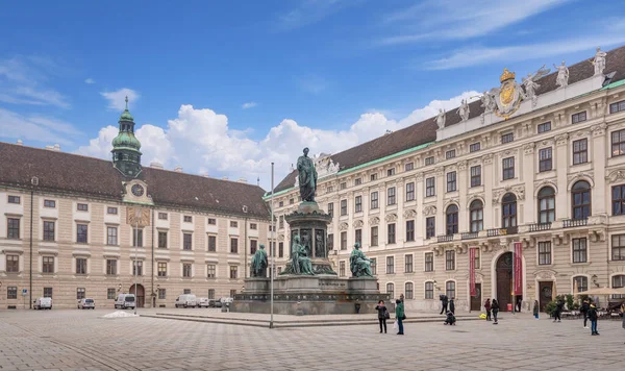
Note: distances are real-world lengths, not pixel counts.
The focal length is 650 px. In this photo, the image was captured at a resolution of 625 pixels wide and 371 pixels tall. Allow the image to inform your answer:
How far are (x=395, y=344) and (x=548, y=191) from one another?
30.3 m

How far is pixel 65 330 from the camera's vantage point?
2677 centimetres

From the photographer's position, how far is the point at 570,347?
18.6 m

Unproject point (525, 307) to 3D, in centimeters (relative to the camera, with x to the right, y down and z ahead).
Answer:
(1506, 865, 4628)

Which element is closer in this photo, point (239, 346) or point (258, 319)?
point (239, 346)

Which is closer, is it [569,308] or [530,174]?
[569,308]

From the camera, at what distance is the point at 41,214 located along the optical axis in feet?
209

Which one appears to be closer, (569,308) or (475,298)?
(569,308)

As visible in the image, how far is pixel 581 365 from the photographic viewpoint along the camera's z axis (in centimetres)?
1435

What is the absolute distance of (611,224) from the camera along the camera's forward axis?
135 ft

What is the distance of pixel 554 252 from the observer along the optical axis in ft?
146

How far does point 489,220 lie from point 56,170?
143ft

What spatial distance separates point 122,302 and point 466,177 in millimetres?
33681

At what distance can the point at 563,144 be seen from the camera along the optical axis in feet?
147

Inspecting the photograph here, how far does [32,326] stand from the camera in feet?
98.8

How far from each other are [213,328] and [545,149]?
2926cm

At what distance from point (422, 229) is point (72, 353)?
4302cm

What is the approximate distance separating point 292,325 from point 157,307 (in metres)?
43.3

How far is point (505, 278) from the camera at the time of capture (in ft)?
160

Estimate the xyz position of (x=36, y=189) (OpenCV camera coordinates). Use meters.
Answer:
(-26.74, 0.35, 63.53)

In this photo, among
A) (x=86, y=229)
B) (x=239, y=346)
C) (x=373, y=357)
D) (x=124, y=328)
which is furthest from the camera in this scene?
(x=86, y=229)

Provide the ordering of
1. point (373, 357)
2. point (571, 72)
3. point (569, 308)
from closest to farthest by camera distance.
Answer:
point (373, 357)
point (569, 308)
point (571, 72)

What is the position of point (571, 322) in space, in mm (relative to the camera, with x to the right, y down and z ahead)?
(13261, 7018, 33531)
